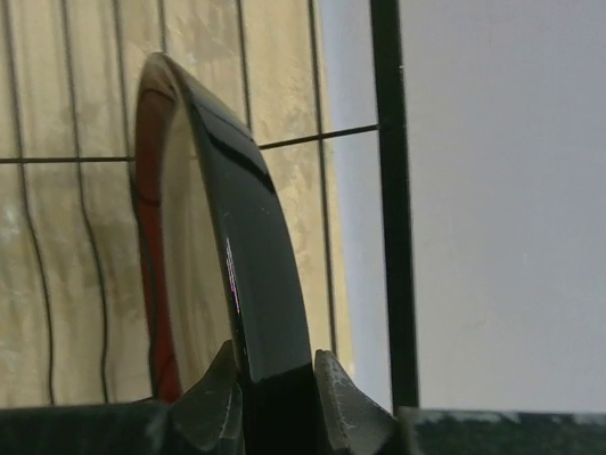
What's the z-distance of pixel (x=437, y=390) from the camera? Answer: 0.386 metres or so.
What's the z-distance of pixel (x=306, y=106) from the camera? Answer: 0.388 metres or so.
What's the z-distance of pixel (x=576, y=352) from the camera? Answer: 0.311 metres or so.
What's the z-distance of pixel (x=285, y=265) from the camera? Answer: 0.111 metres or so.
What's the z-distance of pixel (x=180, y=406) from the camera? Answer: 0.089 metres or so.
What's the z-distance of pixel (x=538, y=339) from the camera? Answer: 0.327 metres or so.
